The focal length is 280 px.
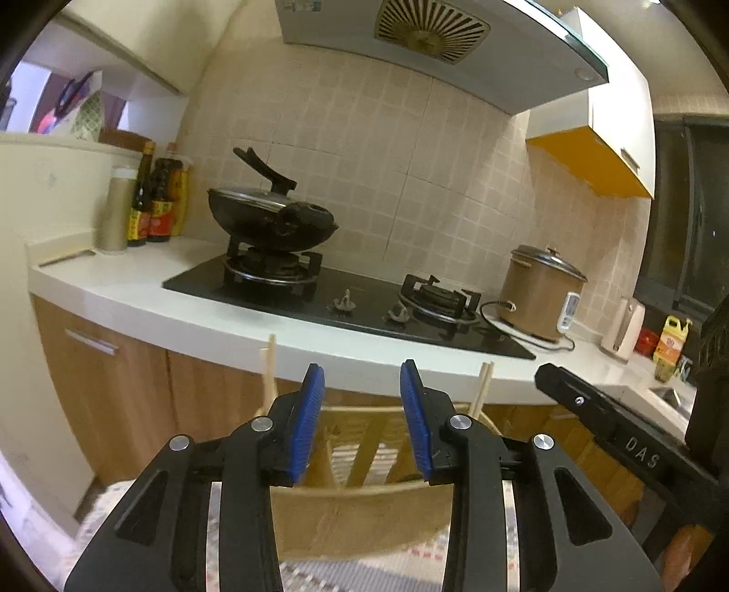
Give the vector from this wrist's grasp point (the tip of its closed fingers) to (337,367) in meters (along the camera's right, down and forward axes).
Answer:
(-0.033, 0.048, 0.214)

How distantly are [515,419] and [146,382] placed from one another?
0.668 metres

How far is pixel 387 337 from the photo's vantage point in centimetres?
43.8

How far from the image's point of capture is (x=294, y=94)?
0.711 metres

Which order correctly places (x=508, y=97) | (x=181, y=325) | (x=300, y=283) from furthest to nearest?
(x=508, y=97) → (x=300, y=283) → (x=181, y=325)

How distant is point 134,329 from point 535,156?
1.319m

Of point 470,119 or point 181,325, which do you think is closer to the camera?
point 181,325

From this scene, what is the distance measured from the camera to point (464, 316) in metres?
0.659

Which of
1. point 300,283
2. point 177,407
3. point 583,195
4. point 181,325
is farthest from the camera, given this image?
point 583,195

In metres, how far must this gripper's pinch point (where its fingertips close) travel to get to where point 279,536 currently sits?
0.150

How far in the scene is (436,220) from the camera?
90.6cm

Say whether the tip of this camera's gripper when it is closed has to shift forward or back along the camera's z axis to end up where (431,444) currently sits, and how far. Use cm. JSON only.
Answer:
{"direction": "back", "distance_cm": 5.9}

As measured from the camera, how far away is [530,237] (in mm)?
966

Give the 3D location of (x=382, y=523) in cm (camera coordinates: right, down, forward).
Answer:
(1.3, 16.0, 15.6)

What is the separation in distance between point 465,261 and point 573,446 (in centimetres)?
73.4

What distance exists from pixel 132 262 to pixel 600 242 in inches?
66.32

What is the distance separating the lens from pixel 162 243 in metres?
0.624

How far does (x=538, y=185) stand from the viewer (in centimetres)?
90.5

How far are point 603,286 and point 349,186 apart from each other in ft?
3.823

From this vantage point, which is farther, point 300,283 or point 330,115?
point 330,115

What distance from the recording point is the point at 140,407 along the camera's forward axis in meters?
0.351

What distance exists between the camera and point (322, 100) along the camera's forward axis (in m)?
0.732

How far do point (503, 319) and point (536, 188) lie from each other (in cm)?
58.4

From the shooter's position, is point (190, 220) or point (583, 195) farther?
point (583, 195)

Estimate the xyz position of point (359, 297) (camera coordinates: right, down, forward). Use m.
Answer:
(-0.010, -0.009, 0.601)

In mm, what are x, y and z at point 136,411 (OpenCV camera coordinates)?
(-411, 200, 352)

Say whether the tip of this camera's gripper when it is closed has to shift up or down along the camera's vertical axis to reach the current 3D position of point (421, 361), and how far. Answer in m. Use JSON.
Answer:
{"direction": "down", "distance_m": 0.050}
